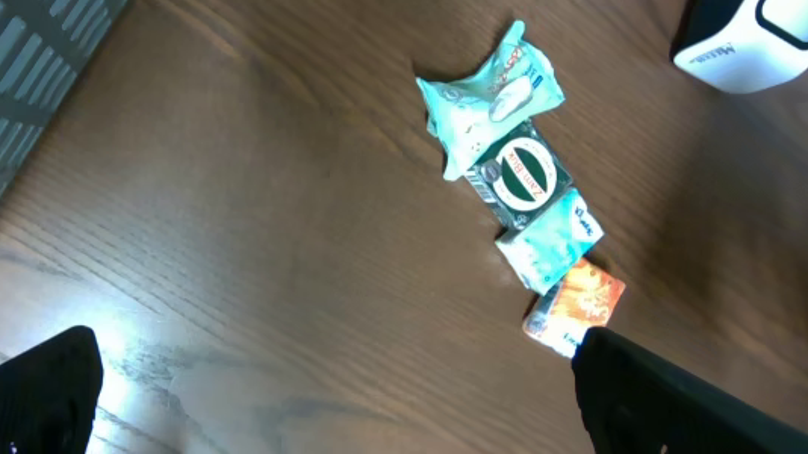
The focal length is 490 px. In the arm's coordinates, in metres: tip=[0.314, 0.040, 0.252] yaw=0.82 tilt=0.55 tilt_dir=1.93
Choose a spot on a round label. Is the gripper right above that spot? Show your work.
Round label: pixel (530, 176)
Where the gripper would land: (233, 241)
Offset right in the picture ≈ 0.220 m
Offset up in the picture ≈ 0.050 m
Picture right, in the arm's axes = (cos(yaw), sin(yaw)) = (cos(0.82), sin(0.82)) = (0.682, 0.731)
Picture up, in the arm's axes = (-sin(yaw), cos(yaw)) = (-0.731, 0.682)
Move = offset right × picture right + offset up × picture up = 0.220 × (0.682, 0.731) + 0.050 × (-0.731, 0.682) = (0.113, 0.195) m
Target = tip + move = (0.314, 0.040) + (0.113, 0.195) = (0.427, 0.235) m
Distance to move = √(0.113² + 0.195²) = 0.225 m
Lined up (within 0.02 m)? 0.225 ≥ 0.02, so no
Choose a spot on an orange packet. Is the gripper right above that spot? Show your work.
Orange packet: pixel (577, 307)
Where the gripper would land: (233, 241)
Offset right in the picture ≈ 0.262 m
Offset up in the picture ≈ -0.052 m
Picture right, in the arm's axes = (cos(yaw), sin(yaw)) = (cos(0.82), sin(0.82)) = (0.682, 0.731)
Picture up, in the arm's axes = (-sin(yaw), cos(yaw)) = (-0.731, 0.682)
Move = offset right × picture right + offset up × picture up = 0.262 × (0.682, 0.731) + (-0.052) × (-0.731, 0.682) = (0.217, 0.156) m
Target = tip + move = (0.314, 0.040) + (0.217, 0.156) = (0.531, 0.196) m
Distance to move = √(0.217² + 0.156²) = 0.267 m
Lined up (within 0.02 m)? 0.267 ≥ 0.02, so no
